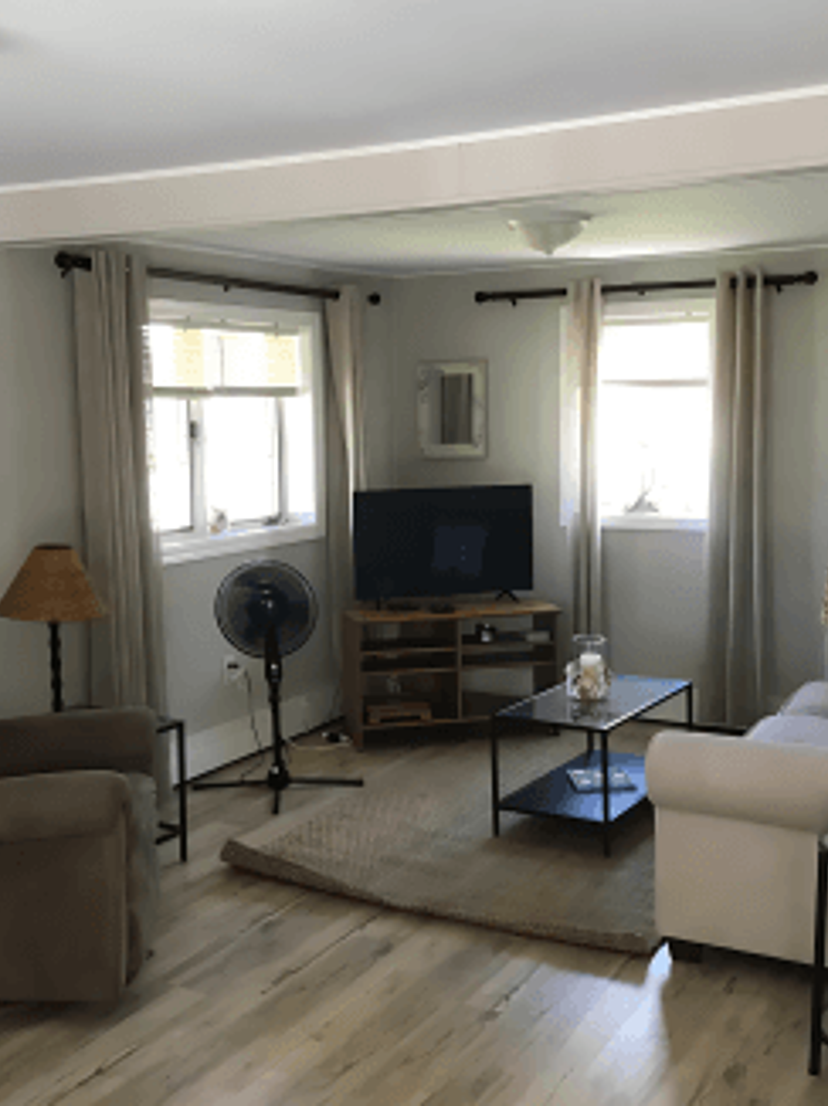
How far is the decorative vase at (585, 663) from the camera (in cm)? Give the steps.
Opposite edges: (587, 633), (587, 702)
True span ≈ 26.0 cm
Apparent span = 702 − 633 = 69 px
Focal length ≈ 1330 px
Distance = focal length × true span / apparent span = 1330 × 26.0 / 69 = 501.2 cm
